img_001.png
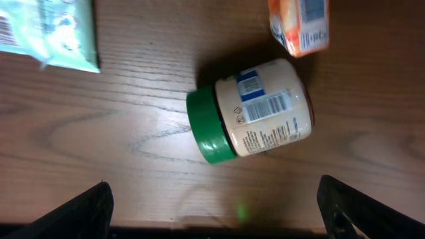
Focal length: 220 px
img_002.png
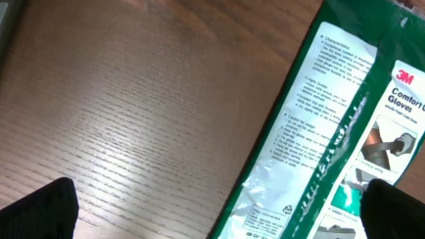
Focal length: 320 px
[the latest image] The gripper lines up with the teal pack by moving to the right.
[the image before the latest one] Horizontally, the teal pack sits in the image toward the left.
